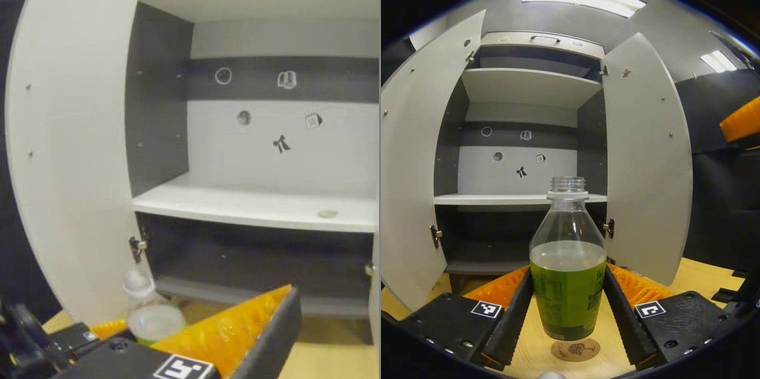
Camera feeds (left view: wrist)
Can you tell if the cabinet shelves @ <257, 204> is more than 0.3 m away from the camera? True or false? true
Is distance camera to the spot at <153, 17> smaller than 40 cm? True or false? false
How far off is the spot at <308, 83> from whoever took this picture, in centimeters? 63.9 cm
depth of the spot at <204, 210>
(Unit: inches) 23.0 in
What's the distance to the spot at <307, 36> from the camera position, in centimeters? 60.6 cm
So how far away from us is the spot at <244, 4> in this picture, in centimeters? 54.8 cm
